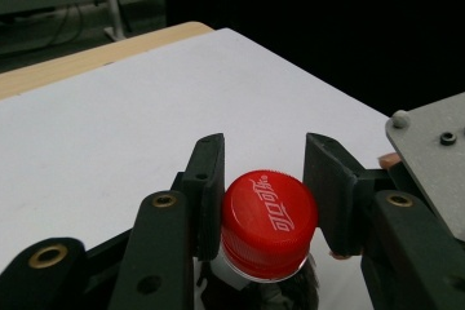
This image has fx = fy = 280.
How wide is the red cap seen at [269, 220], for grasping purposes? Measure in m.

0.03 meters

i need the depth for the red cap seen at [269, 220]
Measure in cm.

8 centimeters

